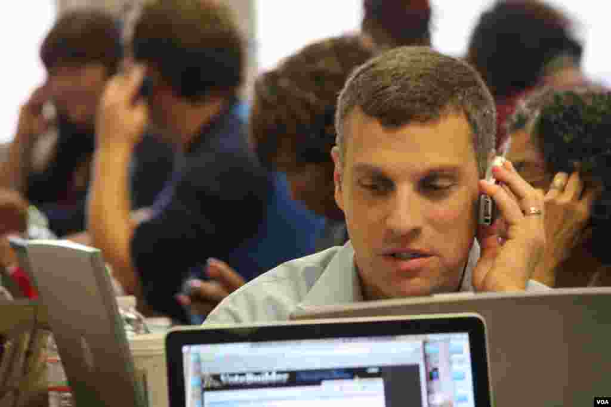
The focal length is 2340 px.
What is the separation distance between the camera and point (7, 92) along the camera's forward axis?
38.2ft

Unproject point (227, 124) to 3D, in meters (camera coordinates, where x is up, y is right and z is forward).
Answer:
(0.22, -0.22, 6.50)

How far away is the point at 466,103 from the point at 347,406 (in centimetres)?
100

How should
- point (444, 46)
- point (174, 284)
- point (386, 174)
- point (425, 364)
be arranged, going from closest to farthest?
point (425, 364)
point (386, 174)
point (174, 284)
point (444, 46)

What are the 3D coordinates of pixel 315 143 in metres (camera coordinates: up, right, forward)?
(0.13, 0.02, 5.24)

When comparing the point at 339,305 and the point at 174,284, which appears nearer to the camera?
the point at 339,305

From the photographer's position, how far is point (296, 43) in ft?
35.4

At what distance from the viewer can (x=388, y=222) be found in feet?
10.7

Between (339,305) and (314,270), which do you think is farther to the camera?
(314,270)

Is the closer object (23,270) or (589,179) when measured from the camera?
(589,179)

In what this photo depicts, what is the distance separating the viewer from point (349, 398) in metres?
2.54

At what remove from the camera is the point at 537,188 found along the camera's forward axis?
4.55m

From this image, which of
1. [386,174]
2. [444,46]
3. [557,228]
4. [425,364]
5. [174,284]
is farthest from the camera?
[444,46]

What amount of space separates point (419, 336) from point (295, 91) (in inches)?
110

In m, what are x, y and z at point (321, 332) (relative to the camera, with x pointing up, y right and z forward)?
(-0.14, 0.02, 2.53)

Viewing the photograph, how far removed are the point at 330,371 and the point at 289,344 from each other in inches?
2.1

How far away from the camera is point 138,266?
6.70 metres

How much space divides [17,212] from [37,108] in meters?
2.99

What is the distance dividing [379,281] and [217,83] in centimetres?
319

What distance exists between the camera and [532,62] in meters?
7.04

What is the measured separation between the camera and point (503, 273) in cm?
349

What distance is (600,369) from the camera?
267cm

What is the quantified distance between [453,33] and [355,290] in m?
6.32
